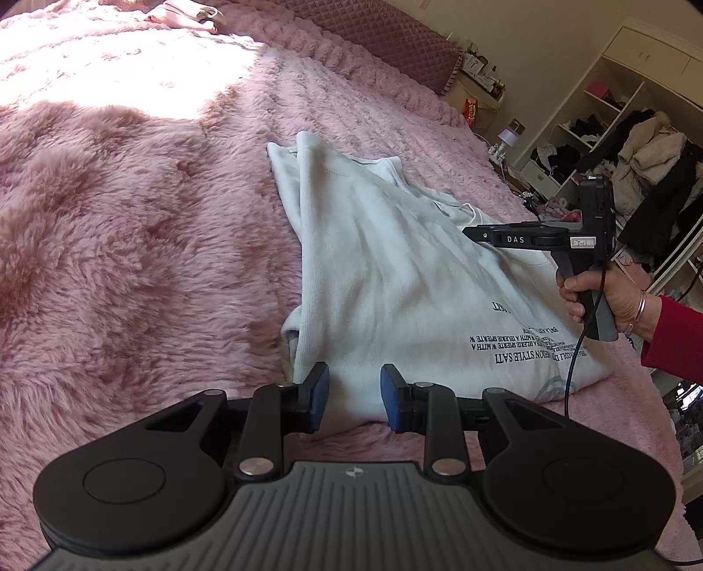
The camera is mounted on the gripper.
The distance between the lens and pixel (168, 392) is eleven centimetres.
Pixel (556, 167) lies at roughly two hundred twenty centimetres from the camera.
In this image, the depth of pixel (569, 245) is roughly twenty-eight centimetres.
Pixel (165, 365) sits twelve centimetres from the camera.
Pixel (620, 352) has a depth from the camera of fifty-four centimetres.
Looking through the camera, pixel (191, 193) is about twenty centimetres away.
